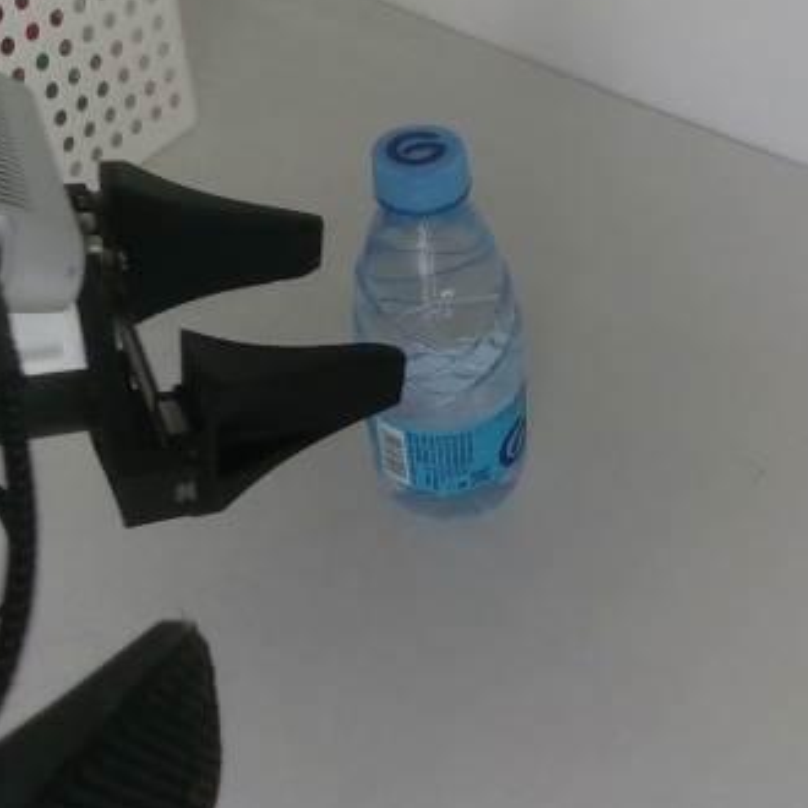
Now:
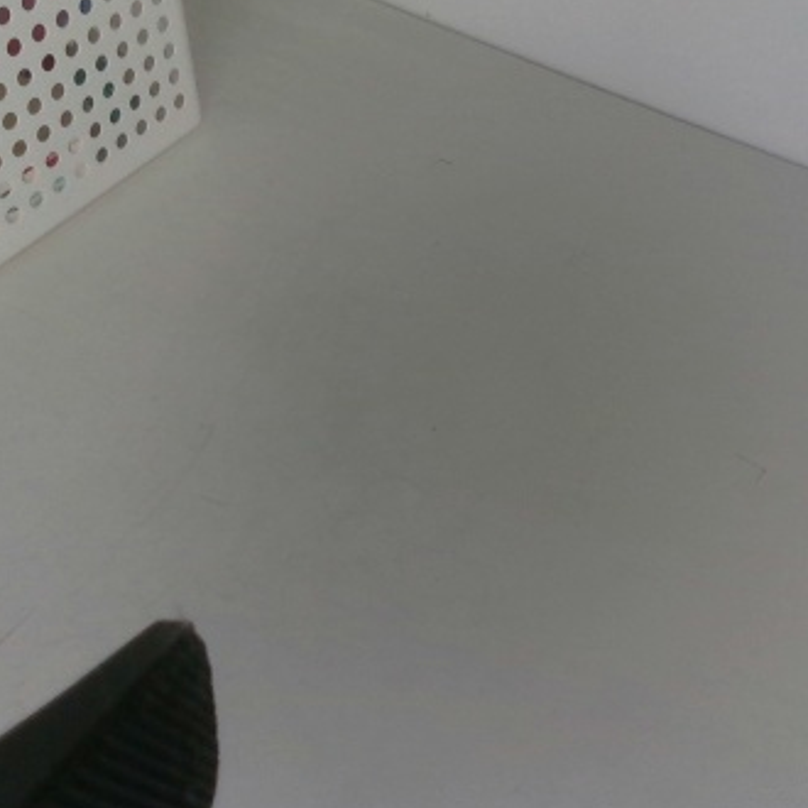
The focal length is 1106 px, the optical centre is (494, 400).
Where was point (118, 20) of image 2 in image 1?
[113, 20]
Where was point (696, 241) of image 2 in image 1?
[694, 239]
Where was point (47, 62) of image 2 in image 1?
[41, 61]
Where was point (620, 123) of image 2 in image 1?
[618, 121]
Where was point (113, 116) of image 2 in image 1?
[108, 115]
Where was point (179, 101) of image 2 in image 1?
[175, 100]
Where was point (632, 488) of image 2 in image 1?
[631, 488]
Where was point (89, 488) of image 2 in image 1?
[85, 489]
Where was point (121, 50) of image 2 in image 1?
[115, 49]
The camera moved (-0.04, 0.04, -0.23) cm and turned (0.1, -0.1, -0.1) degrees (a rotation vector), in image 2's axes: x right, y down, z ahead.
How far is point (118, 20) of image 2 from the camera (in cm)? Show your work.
Match in image 1: (113, 20)
Lens distortion: small
With the camera's turn undone = (113, 20) rotated by (-0.1, 0.1, 0.1) degrees = (116, 22)
Parallax in x = 116 - 118 = -2 px, too small to triangulate
Depth by eye: about 58.1 cm
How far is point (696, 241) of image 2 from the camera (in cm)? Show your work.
Match in image 1: (694, 239)
Lens distortion: small
With the camera's turn undone = (694, 239) rotated by (-0.1, 0.1, 0.1) degrees = (696, 241)
Parallax in x = 696 - 696 = 0 px, too small to triangulate
Depth by eye: about 58.8 cm
